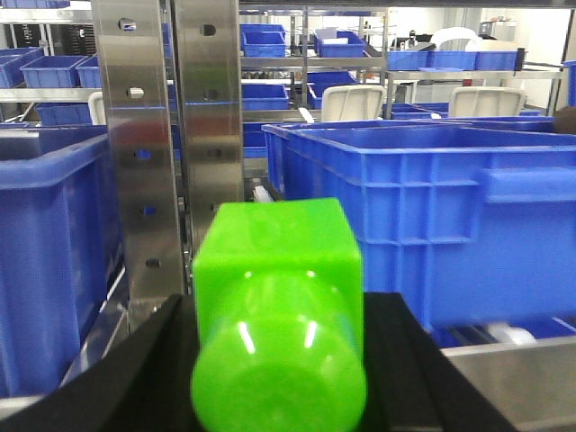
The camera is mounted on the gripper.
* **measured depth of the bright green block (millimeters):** 84
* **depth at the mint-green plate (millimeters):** Can't see any mint-green plate
